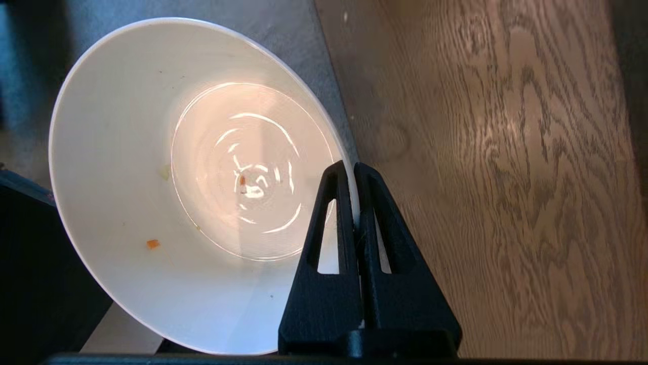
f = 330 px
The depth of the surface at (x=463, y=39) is 21.2 inches.
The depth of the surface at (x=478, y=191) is 22.9 inches.
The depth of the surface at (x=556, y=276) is 22.6 inches.
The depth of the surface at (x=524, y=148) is 21.4 inches.
